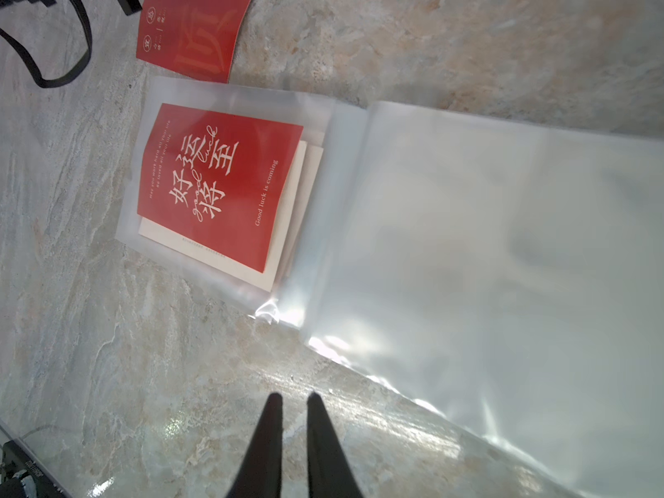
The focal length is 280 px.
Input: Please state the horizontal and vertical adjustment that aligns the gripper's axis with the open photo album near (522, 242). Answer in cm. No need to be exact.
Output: right by 11 and up by 3
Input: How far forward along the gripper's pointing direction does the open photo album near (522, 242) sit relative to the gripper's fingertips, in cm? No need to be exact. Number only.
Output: 6
